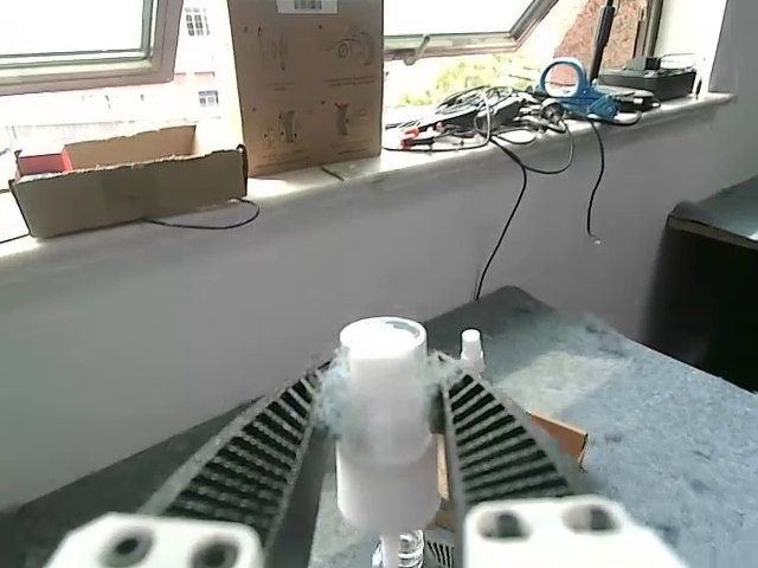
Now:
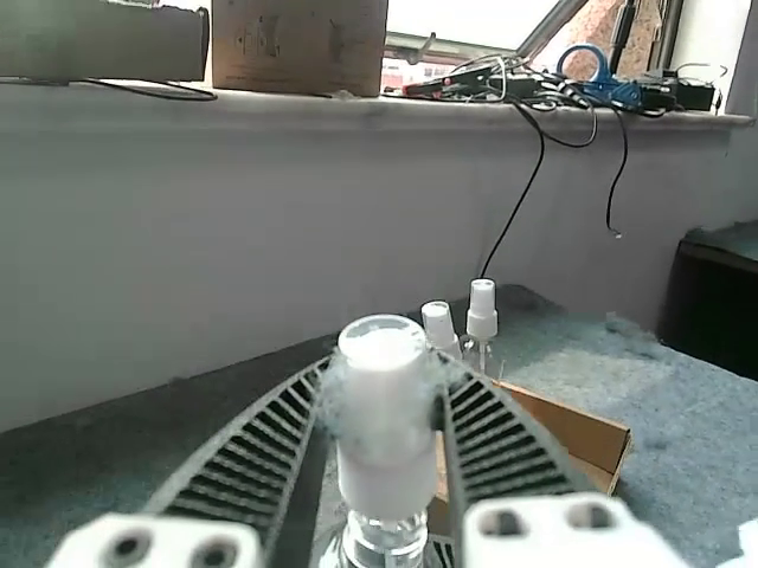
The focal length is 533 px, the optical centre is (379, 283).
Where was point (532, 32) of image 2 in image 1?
[521, 15]
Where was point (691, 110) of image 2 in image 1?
[670, 100]
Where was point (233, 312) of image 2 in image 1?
[278, 352]
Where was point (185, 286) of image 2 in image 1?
[241, 340]
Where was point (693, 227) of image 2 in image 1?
[680, 201]
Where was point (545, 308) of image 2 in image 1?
[536, 312]
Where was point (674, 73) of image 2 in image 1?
[657, 61]
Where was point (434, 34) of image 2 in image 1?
[427, 37]
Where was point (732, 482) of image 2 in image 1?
[668, 466]
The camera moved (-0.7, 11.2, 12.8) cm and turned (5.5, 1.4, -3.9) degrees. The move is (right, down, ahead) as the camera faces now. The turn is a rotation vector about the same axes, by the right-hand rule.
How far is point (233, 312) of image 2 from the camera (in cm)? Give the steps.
Same point in image 1: (278, 352)
Lens distortion: small
Corrected for the turn = (278, 352) rotated by (-5.5, -1.4, 3.9) degrees = (256, 398)
Shift in y = 398 - 312 = 86 px
Pixels from centre = 398 - 283 = 115 px
Depth = (focal length × move down - pixels from centre × move ahead) / shift = (533 × 11.2 - 115 × 12.8) / 86 = (5969.6 - 1472) / 86 = 4497.6 / 86 = 52.3 cm
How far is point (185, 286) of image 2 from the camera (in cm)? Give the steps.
Same point in image 1: (241, 340)
Lens distortion: small
Corrected for the turn = (241, 340) rotated by (-5.5, -1.4, 3.9) degrees = (220, 383)
Shift in y = 383 - 286 = 97 px
Pixels from centre = 383 - 283 = 100 px
Depth = (focal length × move down - pixels from centre × move ahead) / shift = (533 × 11.2 - 100 × 12.8) / 97 = (5969.6 - 1280) / 97 = 4689.6 / 97 = 48.3 cm
